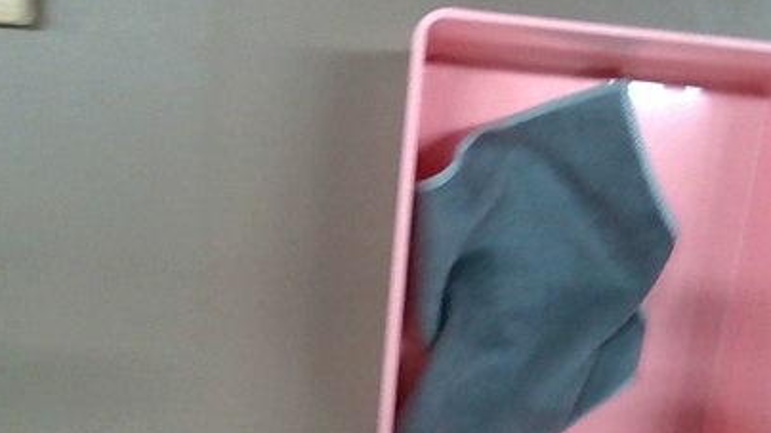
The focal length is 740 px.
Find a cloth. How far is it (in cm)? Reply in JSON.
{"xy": [544, 229], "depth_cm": 46.2}
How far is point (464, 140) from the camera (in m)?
0.440
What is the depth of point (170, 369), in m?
0.484
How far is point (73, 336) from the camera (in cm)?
47.5
